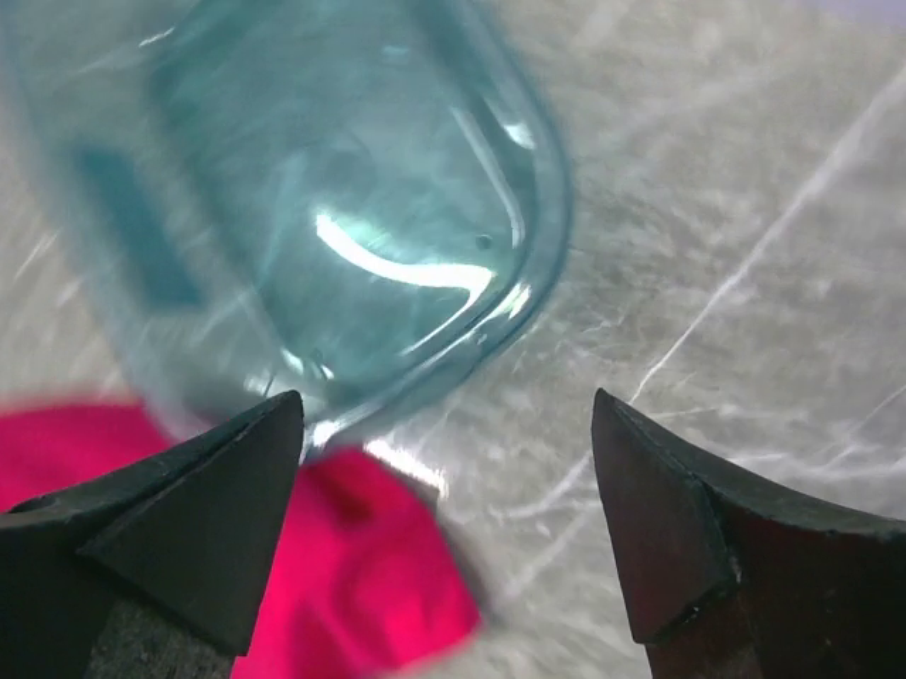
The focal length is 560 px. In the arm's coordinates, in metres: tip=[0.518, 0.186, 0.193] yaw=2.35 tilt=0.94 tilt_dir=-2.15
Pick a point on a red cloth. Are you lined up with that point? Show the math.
Red cloth: at (365, 597)
Where the gripper would land, going straight down: (542, 379)
Offset right in the image: about -0.088 m
Offset up in the image: about -0.116 m
Image right, in the arm's axes = (cos(yaw), sin(yaw)) = (cos(2.35), sin(2.35)) = (-0.703, 0.711)
Image up, in the arm's axes = (-sin(yaw), cos(yaw)) = (-0.711, -0.703)
Move = offset right * image right + offset up * image up = -0.088 * (-0.703, 0.711) + (-0.116) * (-0.711, -0.703) = (0.144, 0.019) m
New position = tip + move = (0.518, 0.186) + (0.144, 0.019) = (0.662, 0.205) m
Length of the move = sqrt(0.144^2 + 0.019^2) = 0.145 m
Lined up (within 0.02 m)? 0.145 >= 0.02, so no
